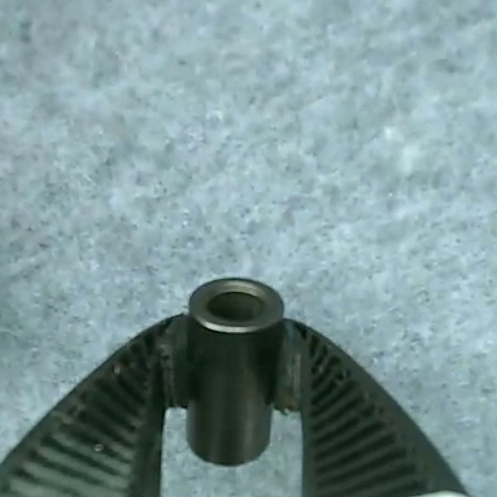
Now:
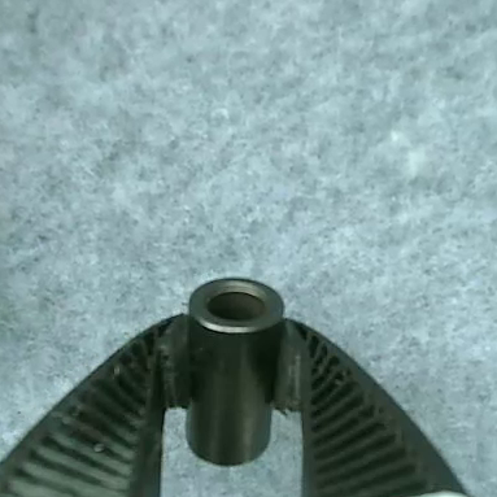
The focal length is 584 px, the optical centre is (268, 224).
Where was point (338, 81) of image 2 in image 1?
[330, 78]
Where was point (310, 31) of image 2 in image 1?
[301, 30]
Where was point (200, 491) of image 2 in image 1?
[208, 492]
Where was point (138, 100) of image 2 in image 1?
[132, 105]
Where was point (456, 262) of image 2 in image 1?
[455, 256]
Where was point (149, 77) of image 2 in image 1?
[143, 81]
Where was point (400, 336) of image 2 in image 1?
[402, 332]
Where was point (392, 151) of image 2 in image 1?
[387, 146]
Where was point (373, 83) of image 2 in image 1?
[365, 79]
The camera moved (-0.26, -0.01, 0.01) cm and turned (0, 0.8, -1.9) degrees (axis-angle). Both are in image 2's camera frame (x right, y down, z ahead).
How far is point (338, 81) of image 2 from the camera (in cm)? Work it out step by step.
Same point in image 1: (330, 78)
Lens distortion: small
Corrected for the turn = (330, 78) rotated by (0, -0.8, 1.9) degrees = (327, 80)
Shift in x = 327 - 338 = -11 px
Pixels from centre = 327 - 268 = 59 px
Depth = (focal length * move right - pixels from centre * move ahead) / shift = (584 * (-0.26) - 59 * 0.01) / (-11) = (-151.84 - 0.59) / (-11) = -152.43 / (-11) = 13.9 cm
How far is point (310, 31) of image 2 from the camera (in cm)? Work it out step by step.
Same point in image 1: (301, 30)
Lens distortion: small
Corrected for the turn = (301, 30) rotated by (0, -0.8, 1.9) degrees = (299, 31)
Shift in x = 299 - 310 = -11 px
Pixels from centre = 299 - 268 = 31 px
Depth = (focal length * move right - pixels from centre * move ahead) / shift = (584 * (-0.26) - 31 * 0.01) / (-11) = (-151.84 - 0.31) / (-11) = -152.15 / (-11) = 13.8 cm
